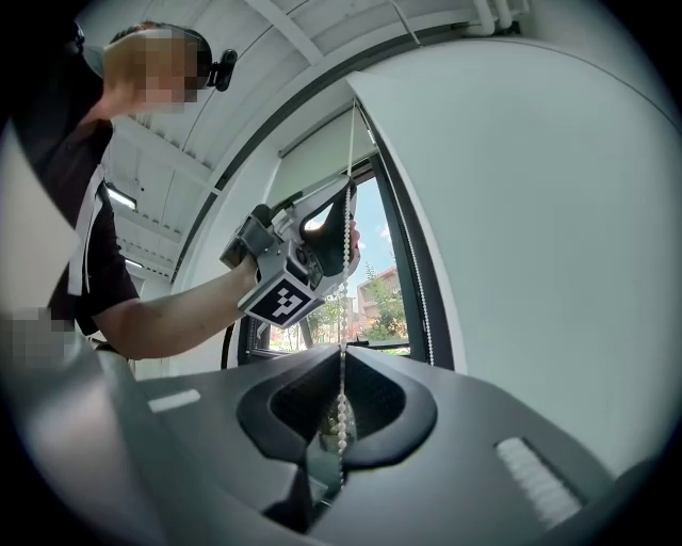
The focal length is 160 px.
<question>How much farther from the camera is the pale blind at [319, 156] than the spot at [426, 344] in millimetres?</question>
<answer>417</answer>
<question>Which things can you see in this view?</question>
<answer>I can see a person with a blurred face, a hand-held device with a black and white marker, beaded cords, a window, a blind, white walls and a dark gripper.</answer>
<question>camera to the spot at [252, 342] distance pls
Answer in millimetres.</question>
<answer>584</answer>
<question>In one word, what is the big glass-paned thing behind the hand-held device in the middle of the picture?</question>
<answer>Window</answer>
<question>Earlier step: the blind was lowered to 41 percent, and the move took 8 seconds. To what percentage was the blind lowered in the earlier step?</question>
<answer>The blind was lowered to 41 percent.</answer>
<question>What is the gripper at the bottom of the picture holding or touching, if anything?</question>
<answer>It has a beaded cord running between its dark jaws.</answer>
